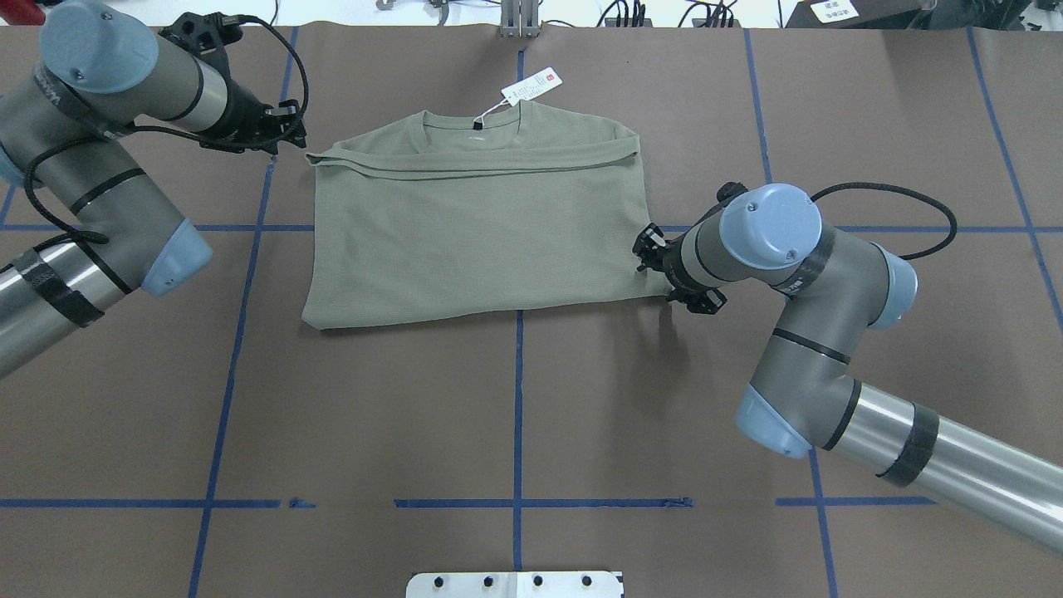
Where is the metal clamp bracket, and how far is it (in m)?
(443, 6), 1.192 m
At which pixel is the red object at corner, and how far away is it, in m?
(16, 12), 1.119 m
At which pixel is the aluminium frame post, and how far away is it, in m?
(518, 18), 0.991 m
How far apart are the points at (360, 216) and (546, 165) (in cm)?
30.2
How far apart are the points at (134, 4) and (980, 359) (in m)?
1.657
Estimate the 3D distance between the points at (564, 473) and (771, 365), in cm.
32.4
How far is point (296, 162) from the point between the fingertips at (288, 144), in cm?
12.7
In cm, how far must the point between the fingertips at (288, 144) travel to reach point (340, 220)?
12.9
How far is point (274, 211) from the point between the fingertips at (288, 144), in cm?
13.1
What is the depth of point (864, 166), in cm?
94.1
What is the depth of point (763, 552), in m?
0.738
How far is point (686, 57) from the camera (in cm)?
102.4
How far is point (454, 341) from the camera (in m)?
0.832
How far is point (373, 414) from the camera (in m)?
0.796
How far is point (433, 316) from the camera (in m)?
0.832
